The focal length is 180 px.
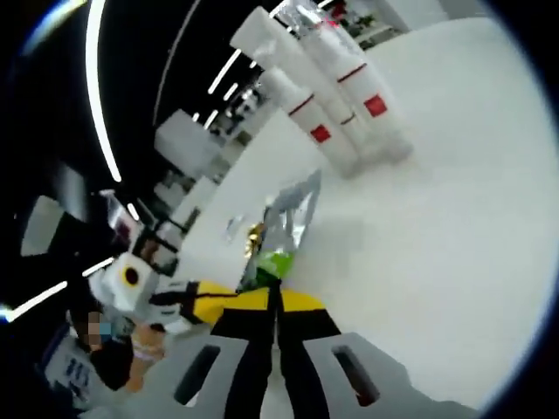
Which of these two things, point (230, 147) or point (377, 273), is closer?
point (377, 273)

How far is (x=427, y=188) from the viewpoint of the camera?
10.4 cm

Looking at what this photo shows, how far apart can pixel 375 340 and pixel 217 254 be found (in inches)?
11.56

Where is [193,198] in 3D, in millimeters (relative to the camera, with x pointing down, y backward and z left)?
(-129, -2021, 979)

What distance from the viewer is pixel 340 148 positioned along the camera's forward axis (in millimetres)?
172

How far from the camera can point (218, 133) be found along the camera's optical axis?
4.079m

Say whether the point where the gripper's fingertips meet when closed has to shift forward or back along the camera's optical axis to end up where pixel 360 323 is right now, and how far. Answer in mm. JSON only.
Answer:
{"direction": "back", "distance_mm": 39}

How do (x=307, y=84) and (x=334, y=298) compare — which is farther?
(x=307, y=84)

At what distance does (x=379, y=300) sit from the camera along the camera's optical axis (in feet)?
0.296

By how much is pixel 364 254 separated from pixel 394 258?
0.024 meters

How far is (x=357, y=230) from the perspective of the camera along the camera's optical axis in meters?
0.137

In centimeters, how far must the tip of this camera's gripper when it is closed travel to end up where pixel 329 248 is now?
4.5

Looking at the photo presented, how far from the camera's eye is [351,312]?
3.88 inches

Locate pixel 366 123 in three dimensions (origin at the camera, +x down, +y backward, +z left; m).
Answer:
(-0.085, -0.153, -0.088)

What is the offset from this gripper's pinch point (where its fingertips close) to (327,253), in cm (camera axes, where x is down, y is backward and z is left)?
(-1.9, -1.9, -3.1)

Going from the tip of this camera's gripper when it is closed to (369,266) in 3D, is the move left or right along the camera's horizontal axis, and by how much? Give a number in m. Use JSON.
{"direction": "right", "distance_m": 0.051}

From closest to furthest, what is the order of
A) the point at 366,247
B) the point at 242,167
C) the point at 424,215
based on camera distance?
the point at 424,215, the point at 366,247, the point at 242,167

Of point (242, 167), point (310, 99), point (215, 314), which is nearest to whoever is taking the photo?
point (310, 99)

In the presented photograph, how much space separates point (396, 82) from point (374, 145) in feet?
0.628

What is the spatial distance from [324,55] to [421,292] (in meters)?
0.187

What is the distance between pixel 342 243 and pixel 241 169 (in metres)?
0.549

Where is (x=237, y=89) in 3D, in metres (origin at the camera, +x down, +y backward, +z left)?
(-2.836, -3.643, 0.939)

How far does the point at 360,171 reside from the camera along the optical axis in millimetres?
174

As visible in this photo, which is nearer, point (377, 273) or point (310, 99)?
point (377, 273)

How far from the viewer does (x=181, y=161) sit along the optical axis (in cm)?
386.9

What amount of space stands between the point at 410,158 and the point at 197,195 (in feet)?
7.184

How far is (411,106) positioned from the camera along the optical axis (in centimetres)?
16.1
